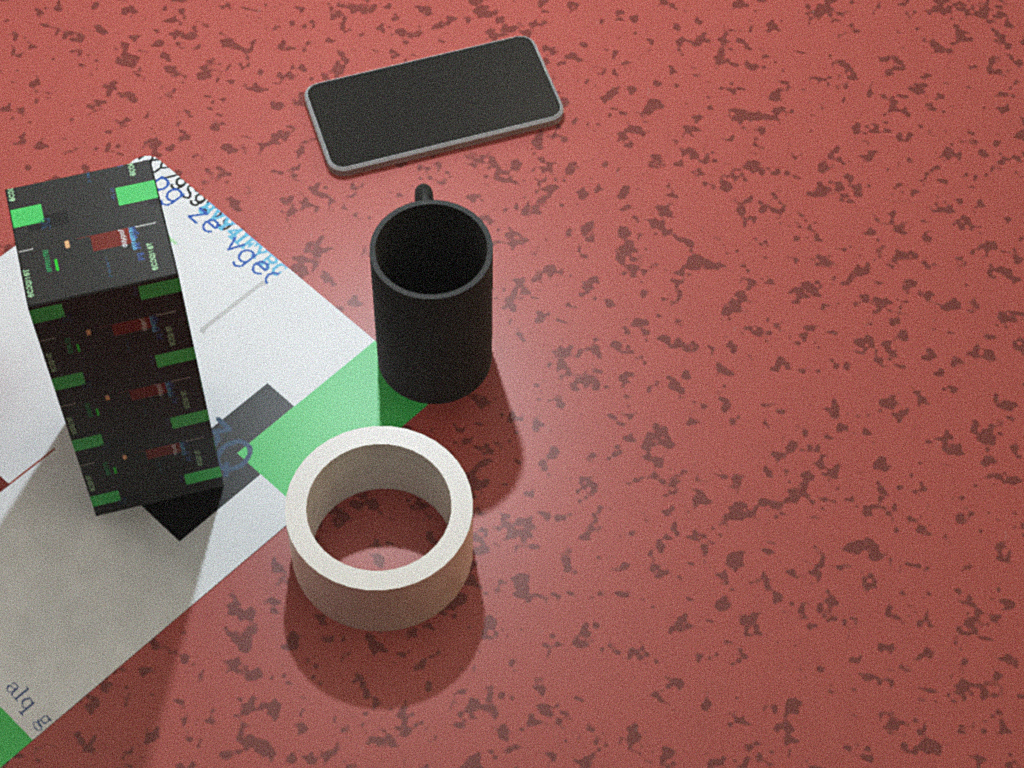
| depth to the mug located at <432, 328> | 3.5 ft |
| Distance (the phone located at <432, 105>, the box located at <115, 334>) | 1.1 ft |
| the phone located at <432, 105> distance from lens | 4.1 ft |
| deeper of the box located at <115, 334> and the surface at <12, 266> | The surface at <12, 266> |
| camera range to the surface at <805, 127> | 4.1 ft |
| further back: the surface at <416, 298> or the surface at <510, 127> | The surface at <510, 127> |
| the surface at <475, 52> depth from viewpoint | 4.2 ft |
